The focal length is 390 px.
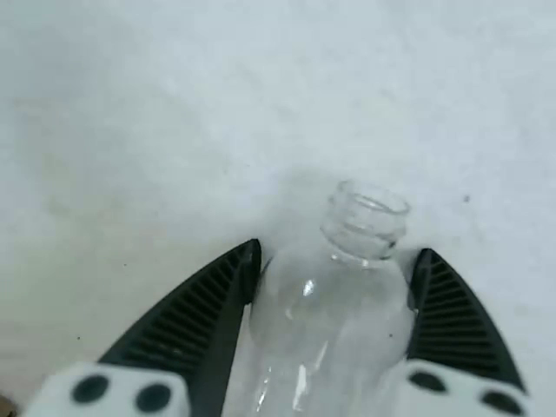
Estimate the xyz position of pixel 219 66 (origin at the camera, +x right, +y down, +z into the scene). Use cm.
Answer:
(-1.7, -3.8, 10.4)

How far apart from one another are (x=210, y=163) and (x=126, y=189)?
28 mm

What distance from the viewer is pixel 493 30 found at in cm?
9.6

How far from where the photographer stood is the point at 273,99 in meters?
0.106

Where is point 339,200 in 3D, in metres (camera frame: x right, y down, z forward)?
(0.016, -0.002, 0.115)

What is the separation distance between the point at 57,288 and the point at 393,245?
113 mm

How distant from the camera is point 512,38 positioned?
0.315ft

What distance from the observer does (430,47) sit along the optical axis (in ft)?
0.322

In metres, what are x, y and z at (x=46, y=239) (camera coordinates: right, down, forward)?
(-0.078, 0.010, 0.128)

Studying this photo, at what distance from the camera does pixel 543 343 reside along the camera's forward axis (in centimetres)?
12.8

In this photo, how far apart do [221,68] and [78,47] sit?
0.127 ft

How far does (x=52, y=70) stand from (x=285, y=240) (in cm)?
8.1

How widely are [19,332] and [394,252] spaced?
13.7 centimetres

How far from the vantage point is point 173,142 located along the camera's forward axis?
0.368 feet

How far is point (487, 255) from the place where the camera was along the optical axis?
0.386 ft

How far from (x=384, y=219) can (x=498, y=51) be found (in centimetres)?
5.1

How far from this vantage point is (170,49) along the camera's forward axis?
10.3cm

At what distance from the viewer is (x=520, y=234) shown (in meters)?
0.114
